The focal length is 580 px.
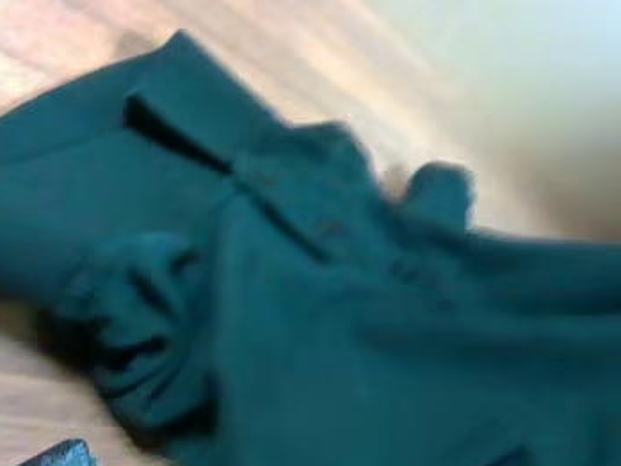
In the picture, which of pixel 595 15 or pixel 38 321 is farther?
pixel 595 15

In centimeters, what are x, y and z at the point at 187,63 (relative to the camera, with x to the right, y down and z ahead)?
(-6.0, -8.4, 30.1)

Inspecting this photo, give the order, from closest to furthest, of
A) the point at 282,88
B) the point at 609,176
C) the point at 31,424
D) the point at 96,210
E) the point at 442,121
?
the point at 31,424
the point at 96,210
the point at 282,88
the point at 442,121
the point at 609,176

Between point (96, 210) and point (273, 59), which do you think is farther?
point (273, 59)

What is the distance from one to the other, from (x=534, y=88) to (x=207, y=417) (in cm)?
64.3

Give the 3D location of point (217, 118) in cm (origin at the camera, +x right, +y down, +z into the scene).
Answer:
(-4.4, -5.5, 29.2)

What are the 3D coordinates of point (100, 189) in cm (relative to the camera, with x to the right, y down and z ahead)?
(-8.0, -1.7, 23.7)

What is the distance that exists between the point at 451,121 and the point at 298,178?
383 mm

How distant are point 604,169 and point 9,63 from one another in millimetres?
803

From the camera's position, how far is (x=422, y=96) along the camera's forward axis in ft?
1.96

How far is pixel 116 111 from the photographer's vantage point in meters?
0.26

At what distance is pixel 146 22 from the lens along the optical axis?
0.33 m

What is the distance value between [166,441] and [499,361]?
0.15 meters

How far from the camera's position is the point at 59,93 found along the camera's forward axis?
0.811 feet

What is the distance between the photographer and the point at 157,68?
28.3cm

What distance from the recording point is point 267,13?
436mm

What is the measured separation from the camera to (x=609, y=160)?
0.81 m

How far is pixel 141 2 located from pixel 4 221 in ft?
0.66

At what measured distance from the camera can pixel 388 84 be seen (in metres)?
0.54

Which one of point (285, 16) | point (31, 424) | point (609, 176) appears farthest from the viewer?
point (609, 176)

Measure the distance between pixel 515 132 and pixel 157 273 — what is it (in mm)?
675

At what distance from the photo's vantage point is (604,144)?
78.1cm

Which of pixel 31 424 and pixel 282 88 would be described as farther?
pixel 282 88
